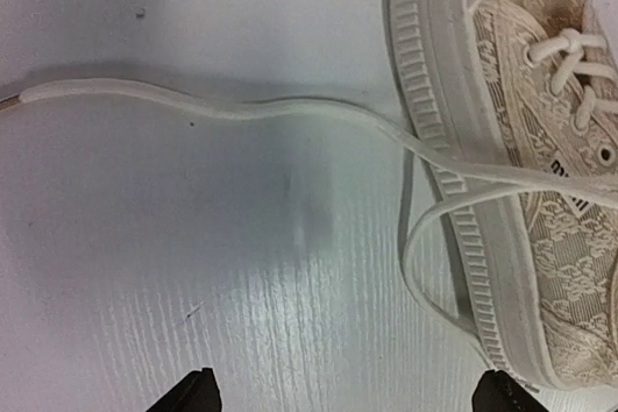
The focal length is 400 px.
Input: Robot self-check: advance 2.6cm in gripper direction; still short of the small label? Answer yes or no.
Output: Yes.
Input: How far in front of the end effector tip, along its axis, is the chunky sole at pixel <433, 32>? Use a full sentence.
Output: Ignoring sideways offset, the chunky sole at pixel <433, 32> is ahead of the fingertips along the tool axis by 8.8cm.
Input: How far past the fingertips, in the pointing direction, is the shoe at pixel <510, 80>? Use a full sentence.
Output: The gripper's remaining advance to be level with the shoe at pixel <510, 80> is 7.0cm.
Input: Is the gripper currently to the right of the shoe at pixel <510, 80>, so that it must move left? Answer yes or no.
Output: No.
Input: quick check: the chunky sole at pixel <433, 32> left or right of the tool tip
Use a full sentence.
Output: Aligning the TCP with the chunky sole at pixel <433, 32> requires a shift to the right.
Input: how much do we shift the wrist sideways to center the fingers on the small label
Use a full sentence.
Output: The lateral offset of the small label from the gripper fingertips is 8.2cm to the right.
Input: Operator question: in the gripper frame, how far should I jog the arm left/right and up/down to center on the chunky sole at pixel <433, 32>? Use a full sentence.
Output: To center the chunky sole at pixel <433, 32> on the tool axis, the gripper moves 3.0cm to the right and 8.1cm up.
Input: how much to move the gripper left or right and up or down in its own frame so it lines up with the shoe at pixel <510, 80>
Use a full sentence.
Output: The alignment correction needed for the shoe at pixel <510, 80> in gripper coordinates is 5.5cm to the right and 6.7cm up.
